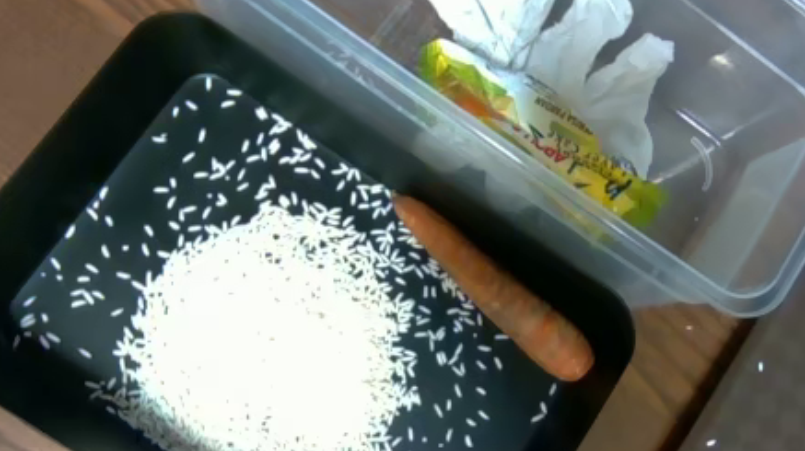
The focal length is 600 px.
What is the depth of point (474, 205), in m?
0.290
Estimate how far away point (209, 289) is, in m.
0.295
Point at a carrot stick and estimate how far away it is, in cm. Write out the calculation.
Pixel: (531, 323)
Endpoints: (394, 206), (586, 370)
Size in the image = sqrt((586 - 394)^2 + (370 - 206)^2) = 253 px
Real size ≈ 12.5 cm
Depth = focal length * real size / size in the image = 600 * 12.5 / 253 = 29.6 cm
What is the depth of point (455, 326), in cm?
30.9
